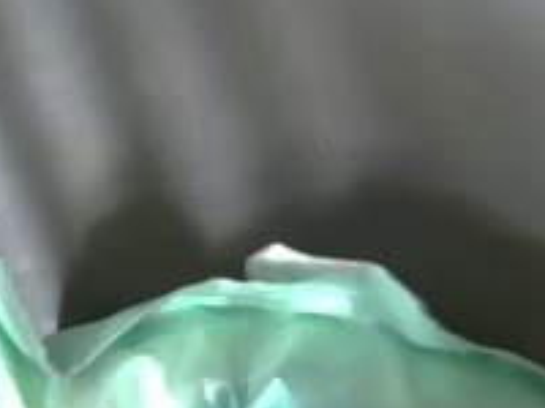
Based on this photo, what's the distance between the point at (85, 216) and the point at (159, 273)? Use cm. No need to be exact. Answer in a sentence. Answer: distance from the point at (85, 216) to the point at (159, 273) is roughly 1 cm
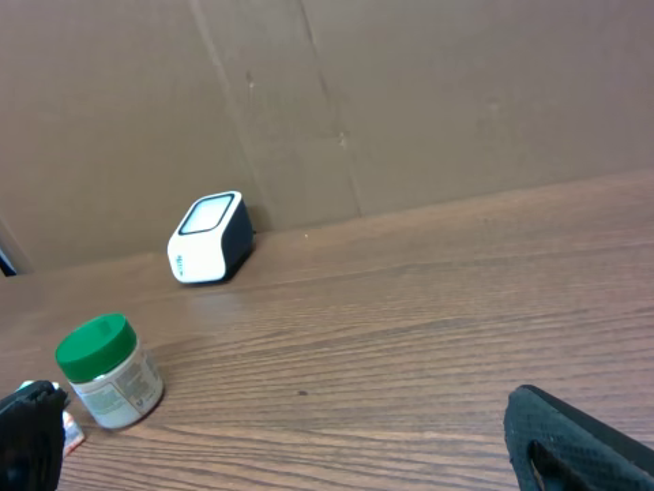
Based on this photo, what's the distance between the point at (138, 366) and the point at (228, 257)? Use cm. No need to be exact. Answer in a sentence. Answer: distance from the point at (138, 366) to the point at (228, 257) is roughly 23 cm
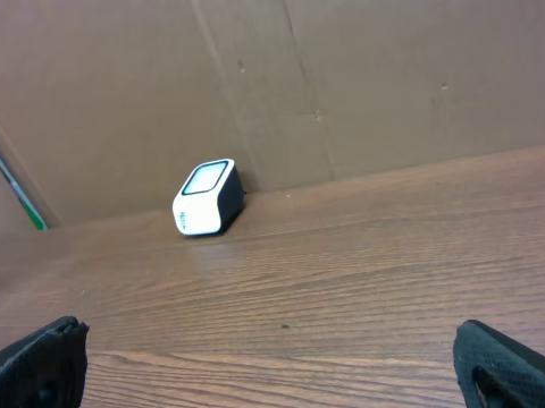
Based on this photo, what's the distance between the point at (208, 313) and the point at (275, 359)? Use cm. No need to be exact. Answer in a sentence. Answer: distance from the point at (208, 313) to the point at (275, 359) is roughly 12 cm
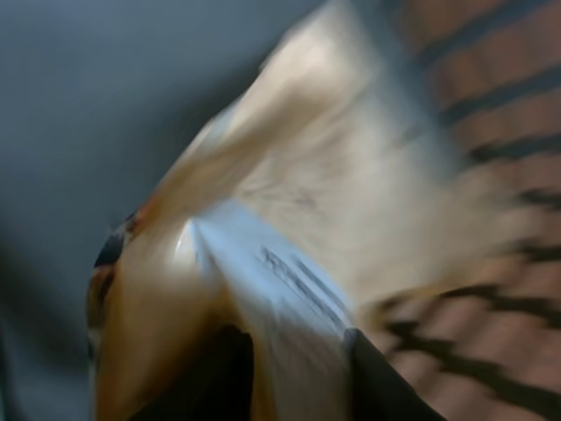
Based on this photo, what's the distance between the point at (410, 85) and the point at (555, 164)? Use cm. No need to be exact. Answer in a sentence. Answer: distance from the point at (410, 85) to the point at (555, 164) is roughly 8 cm
